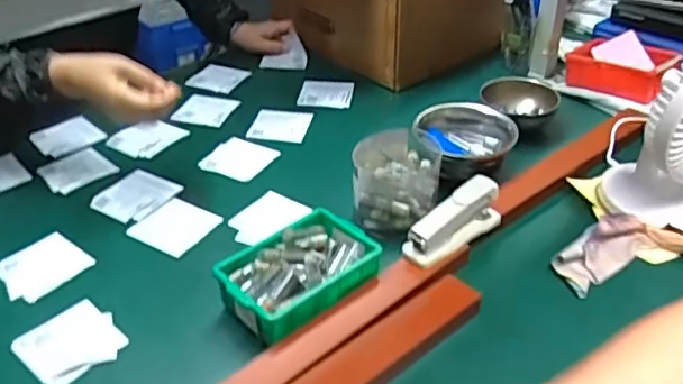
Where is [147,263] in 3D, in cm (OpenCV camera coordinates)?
(-21.4, 7.9, 73.0)

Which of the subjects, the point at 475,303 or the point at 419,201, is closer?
the point at 475,303

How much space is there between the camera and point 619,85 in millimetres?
972

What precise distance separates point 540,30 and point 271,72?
0.44 meters

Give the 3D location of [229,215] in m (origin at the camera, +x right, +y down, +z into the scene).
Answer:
(-0.137, 0.028, 0.808)

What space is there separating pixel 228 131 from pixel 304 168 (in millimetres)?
144

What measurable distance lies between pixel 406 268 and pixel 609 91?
1.658ft

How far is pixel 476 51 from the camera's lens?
1213mm

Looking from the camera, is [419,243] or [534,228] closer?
[419,243]

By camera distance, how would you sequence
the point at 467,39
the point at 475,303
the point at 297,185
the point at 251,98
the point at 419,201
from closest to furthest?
the point at 475,303, the point at 419,201, the point at 297,185, the point at 251,98, the point at 467,39

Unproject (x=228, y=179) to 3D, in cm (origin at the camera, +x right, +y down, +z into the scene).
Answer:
(-14.7, -1.7, 85.9)

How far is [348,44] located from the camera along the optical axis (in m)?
1.13

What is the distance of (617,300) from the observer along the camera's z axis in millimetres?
666

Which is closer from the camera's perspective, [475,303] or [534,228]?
[475,303]

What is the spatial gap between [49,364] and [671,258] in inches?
25.12

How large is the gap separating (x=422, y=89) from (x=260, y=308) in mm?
569

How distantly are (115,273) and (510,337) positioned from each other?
1.371 ft

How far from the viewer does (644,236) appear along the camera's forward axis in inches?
28.21

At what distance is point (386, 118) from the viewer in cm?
100.8

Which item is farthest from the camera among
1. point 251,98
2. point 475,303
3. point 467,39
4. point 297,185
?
point 467,39

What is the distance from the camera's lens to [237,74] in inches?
43.31

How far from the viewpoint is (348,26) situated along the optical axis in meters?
1.09

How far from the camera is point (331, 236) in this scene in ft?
2.30
